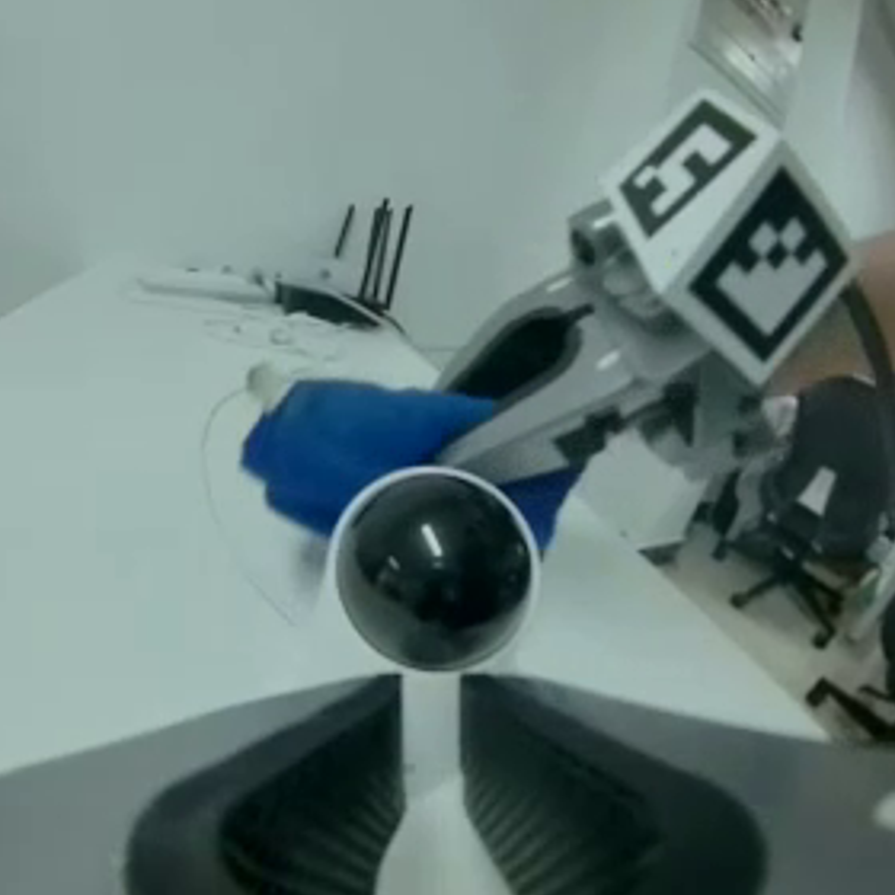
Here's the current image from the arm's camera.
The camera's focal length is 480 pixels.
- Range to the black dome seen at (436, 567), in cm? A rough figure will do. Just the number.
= 13
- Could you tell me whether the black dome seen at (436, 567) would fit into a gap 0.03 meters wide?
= No.
